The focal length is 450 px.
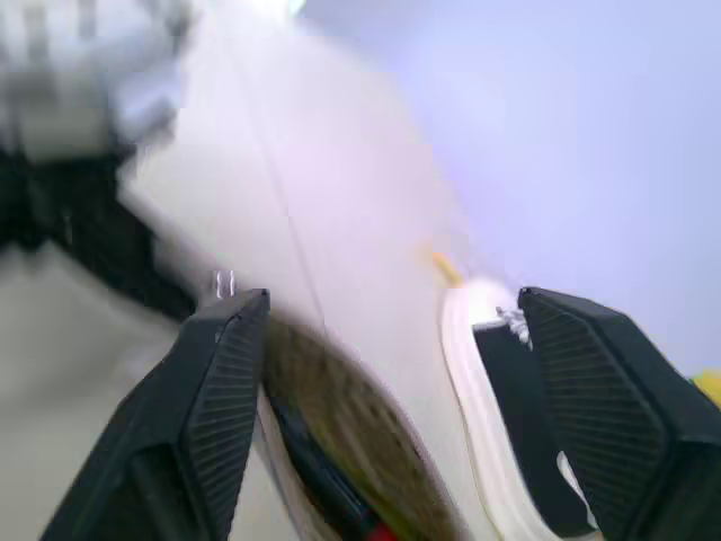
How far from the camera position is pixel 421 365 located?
15.85 inches

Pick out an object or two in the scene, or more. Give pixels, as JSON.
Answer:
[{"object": "red marker", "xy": [327, 486]}]

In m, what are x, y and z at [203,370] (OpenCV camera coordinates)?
(-0.022, 0.015, 0.065)

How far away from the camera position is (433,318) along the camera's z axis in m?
0.465

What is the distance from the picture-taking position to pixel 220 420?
68 millimetres

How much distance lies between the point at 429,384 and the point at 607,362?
33.6 cm

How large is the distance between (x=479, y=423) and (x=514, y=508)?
0.234 ft

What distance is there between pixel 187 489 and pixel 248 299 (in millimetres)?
39

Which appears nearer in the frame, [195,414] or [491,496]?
[195,414]

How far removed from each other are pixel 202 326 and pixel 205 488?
0.082 feet

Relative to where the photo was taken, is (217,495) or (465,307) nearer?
(217,495)

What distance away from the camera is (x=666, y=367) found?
0.213 feet

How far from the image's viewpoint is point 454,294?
50.5 cm

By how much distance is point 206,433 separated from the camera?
63 mm

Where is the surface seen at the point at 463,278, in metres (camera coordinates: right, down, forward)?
(0.135, 0.011, 0.554)

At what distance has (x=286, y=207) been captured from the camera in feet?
1.440

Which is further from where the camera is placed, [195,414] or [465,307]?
[465,307]

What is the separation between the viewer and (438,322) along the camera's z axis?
46.6cm
